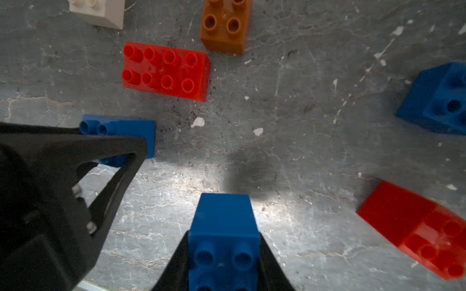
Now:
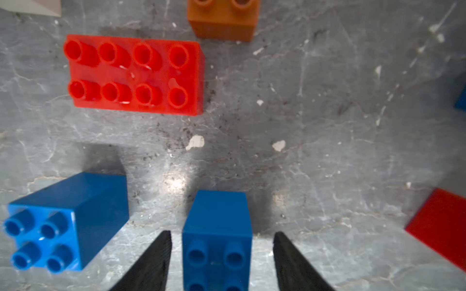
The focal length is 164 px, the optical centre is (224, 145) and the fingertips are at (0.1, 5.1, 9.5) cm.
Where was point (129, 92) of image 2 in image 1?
[158, 80]
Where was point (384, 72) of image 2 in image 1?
[339, 84]
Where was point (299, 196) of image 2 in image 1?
[272, 173]
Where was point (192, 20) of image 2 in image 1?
[203, 38]
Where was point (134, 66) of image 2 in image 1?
[163, 64]
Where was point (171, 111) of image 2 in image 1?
[182, 95]
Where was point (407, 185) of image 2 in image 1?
[358, 175]
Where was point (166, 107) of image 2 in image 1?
[180, 91]
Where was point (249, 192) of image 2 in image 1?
[233, 165]
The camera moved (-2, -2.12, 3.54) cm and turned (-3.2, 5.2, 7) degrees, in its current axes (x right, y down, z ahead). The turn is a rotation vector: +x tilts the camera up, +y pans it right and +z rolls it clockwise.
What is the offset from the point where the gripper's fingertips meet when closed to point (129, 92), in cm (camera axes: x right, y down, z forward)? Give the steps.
In image 1: (158, 80)
Lens distortion: small, but non-square pixels can throw off triangulation
Depth ≈ 8.4 cm
Right of the camera ≈ -4.8 cm
Down from the camera ≈ -2.5 cm
From the fingertips = (right, down, depth) − fingertips = (-4.8, -2.5, 8.4) − (0.1, 5.1, 9.5) = (-4.9, -7.6, -1.1) cm
If I closed now, would that point be between the fingertips? no
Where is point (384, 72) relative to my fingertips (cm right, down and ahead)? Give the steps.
In image 1: (339, 84)
Lens distortion: small
With the camera's turn undone = (339, 84) rotated by (3.2, -5.2, -7) degrees = (312, 65)
Shift in x = 312 − 384 = -72 px
Pixels from centre = 312 − 224 = 88 px
Depth = (focal length × move right − pixels from centre × move ahead) ÷ shift = (164 × (-2) − 88 × 3.54) ÷ (-72) = (-328 − 311.52) ÷ (-72) = -639.52 ÷ (-72) = 8.9 cm
Right of the camera ≈ 8.7 cm
Down from the camera ≈ -3.7 cm
From the fingertips = (right, down, depth) − fingertips = (8.7, -3.7, 8.9) − (0.1, 5.1, 9.5) = (8.6, -8.8, -0.6) cm
If I closed now, would that point be between the fingertips? no
